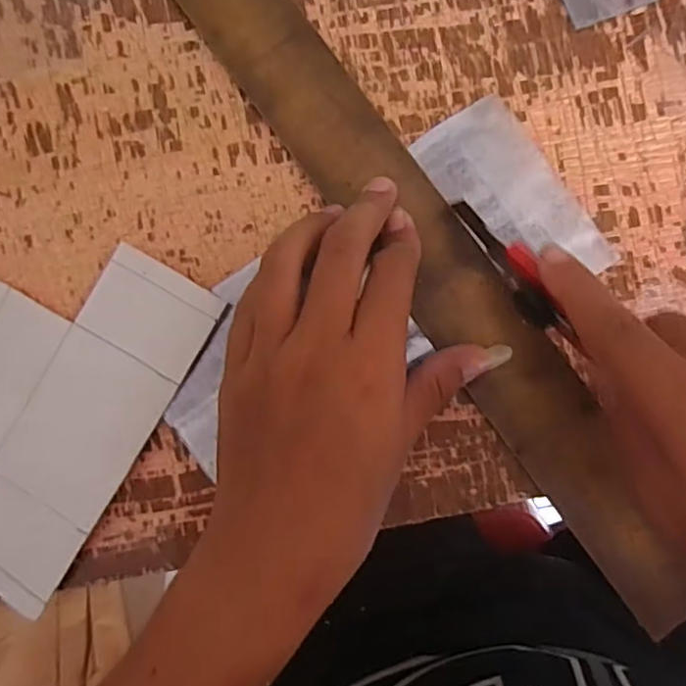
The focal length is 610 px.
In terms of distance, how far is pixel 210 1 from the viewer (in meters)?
0.304

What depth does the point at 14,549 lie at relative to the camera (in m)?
0.299

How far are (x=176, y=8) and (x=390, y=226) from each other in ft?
0.523

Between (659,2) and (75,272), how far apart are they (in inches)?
12.83

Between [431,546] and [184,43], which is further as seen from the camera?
[431,546]

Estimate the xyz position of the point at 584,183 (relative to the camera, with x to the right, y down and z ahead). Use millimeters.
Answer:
(122, -80, 297)

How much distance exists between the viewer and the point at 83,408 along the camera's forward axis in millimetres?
301

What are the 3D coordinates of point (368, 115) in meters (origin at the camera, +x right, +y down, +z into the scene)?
(0.013, -0.113, 0.298)

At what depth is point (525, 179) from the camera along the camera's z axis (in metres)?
0.295

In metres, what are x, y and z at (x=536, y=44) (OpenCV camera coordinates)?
(0.099, -0.153, 0.300)

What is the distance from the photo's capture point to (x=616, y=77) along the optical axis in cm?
29.7

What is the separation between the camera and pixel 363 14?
0.306 meters

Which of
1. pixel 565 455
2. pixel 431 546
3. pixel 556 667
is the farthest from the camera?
pixel 431 546

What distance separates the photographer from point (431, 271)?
29.3cm

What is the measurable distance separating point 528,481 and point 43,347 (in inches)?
9.49

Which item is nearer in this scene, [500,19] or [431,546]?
[500,19]

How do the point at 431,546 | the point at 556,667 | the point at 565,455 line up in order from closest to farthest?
1. the point at 565,455
2. the point at 556,667
3. the point at 431,546

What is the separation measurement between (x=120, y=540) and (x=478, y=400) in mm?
184

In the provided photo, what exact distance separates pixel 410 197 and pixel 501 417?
0.116 metres

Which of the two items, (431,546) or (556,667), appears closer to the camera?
(556,667)

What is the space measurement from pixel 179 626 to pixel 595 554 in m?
0.187

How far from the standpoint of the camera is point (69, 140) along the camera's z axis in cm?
31.0

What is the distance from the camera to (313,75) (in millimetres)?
300
